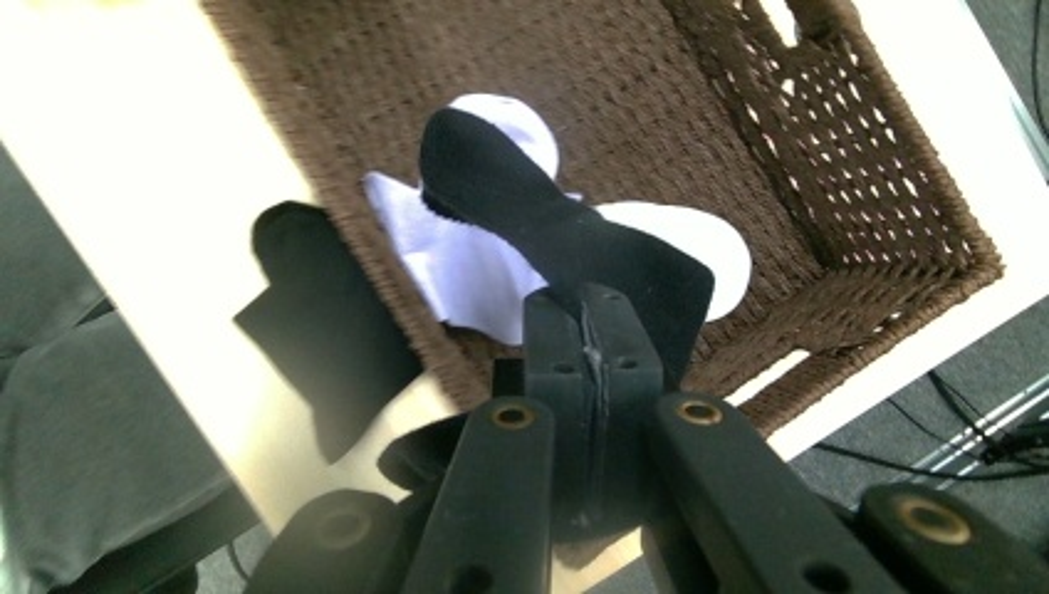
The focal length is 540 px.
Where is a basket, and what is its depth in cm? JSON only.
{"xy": [740, 127], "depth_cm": 37.3}
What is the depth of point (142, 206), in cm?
35.2
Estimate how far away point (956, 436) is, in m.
1.137
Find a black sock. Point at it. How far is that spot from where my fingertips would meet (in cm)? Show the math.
Where the fingertips would meet: pixel (565, 338), depth ≈ 11.2 cm
Black sock: pixel (317, 320), depth ≈ 36.1 cm
Ahead = object depth - fingertip depth = 36.1 - 11.2 = 24.9 cm
Right of the fingertips ≈ -14.7 cm
Down from the fingertips ≈ 0.7 cm
Total distance = √(ahead² + right² + down²) = √(24.9² + (-14.7)² + 0.7²) = 28.9 cm
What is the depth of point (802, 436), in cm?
38.4
